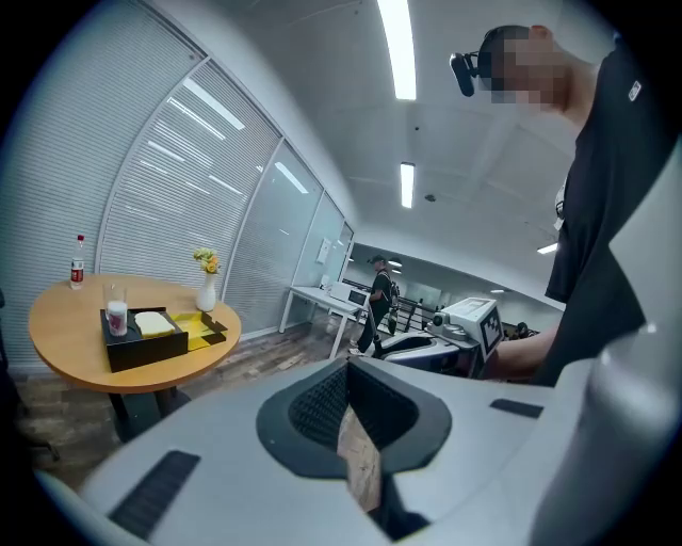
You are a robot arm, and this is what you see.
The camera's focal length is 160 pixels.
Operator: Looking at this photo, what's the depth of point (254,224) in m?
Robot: 1.52 m
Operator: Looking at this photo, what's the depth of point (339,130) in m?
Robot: 2.18 m
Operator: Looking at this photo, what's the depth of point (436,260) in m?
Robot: 3.67 m
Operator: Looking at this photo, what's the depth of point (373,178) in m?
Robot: 3.14 m
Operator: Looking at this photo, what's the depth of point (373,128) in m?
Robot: 2.02 m
